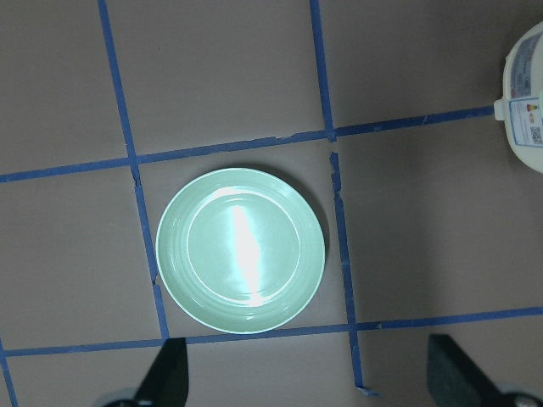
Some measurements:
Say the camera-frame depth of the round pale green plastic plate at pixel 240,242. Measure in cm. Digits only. 47.9
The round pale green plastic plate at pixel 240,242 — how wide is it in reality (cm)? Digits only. 20.4
